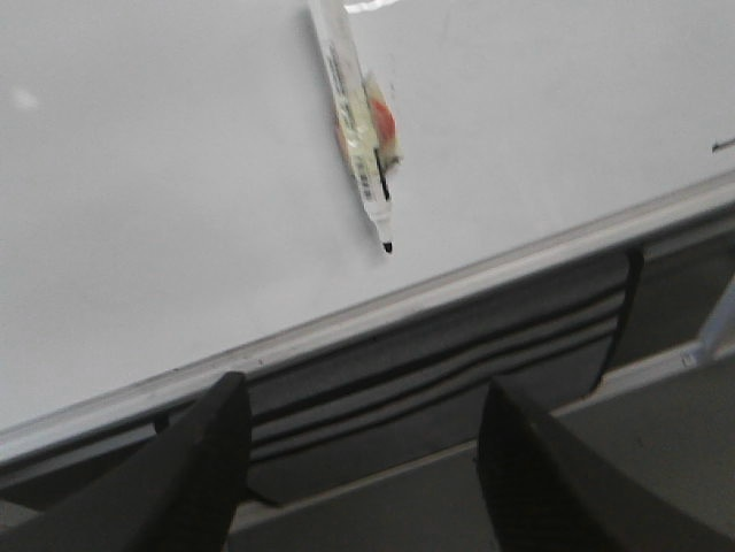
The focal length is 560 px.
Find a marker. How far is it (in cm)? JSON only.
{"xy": [361, 143], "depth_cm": 27.8}
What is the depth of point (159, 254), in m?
0.30
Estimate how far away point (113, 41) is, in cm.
26.3
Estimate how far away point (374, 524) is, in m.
1.05
